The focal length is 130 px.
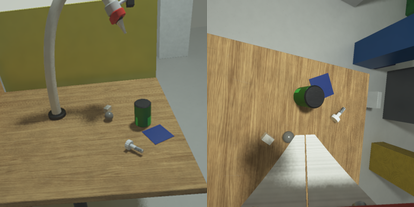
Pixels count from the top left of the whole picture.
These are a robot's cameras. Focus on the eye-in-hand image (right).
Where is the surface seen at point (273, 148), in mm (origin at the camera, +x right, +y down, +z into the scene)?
(-135, 163, 465)

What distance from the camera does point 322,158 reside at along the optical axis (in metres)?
0.079

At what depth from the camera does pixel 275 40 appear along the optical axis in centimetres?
128.6

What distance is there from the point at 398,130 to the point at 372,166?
85.6 cm

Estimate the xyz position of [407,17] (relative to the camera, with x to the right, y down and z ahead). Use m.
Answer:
(0.876, -0.775, 1.182)

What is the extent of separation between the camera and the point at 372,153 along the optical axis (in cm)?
198.0

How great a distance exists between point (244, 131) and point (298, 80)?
0.855 ft

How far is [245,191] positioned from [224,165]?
119 millimetres

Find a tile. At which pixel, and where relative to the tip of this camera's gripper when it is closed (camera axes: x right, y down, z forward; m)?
[323,83], offset (0.057, -0.111, 0.436)

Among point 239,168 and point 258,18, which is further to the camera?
point 258,18

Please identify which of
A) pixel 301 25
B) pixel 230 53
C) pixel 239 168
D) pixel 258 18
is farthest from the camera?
pixel 301 25

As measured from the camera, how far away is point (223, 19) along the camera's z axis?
108.4 cm

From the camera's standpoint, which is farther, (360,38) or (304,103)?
(360,38)

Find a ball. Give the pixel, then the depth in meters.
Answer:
(288, 136), 0.445 meters

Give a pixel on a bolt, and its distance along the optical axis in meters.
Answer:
[336,117], 0.541 meters

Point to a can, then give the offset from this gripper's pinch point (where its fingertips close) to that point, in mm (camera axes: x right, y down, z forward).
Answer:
(309, 96), offset (0, -49, 291)

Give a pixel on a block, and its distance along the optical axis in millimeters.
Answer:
(267, 138), 428 millimeters

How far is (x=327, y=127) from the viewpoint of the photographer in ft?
1.853

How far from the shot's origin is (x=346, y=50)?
5.569 ft

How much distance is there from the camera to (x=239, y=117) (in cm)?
41.0

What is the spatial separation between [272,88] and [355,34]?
1.739 meters

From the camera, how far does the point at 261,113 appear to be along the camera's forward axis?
439mm
